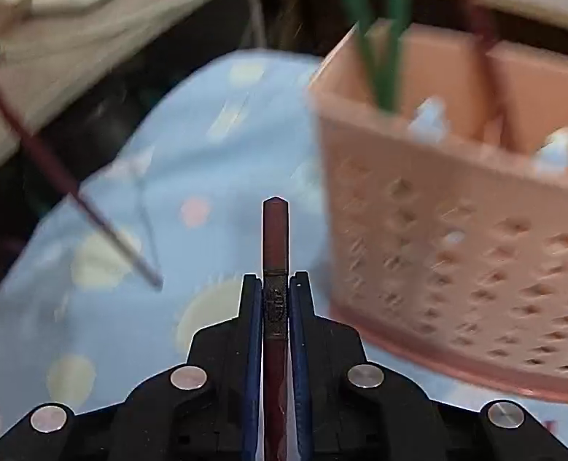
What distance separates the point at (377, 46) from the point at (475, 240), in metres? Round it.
0.08 m.
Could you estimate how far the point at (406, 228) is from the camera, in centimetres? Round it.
16 cm.
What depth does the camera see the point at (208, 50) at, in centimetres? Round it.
63 cm.
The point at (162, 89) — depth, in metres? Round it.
0.61 m.
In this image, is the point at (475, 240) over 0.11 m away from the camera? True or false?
True.
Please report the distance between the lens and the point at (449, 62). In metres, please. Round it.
0.16 m.
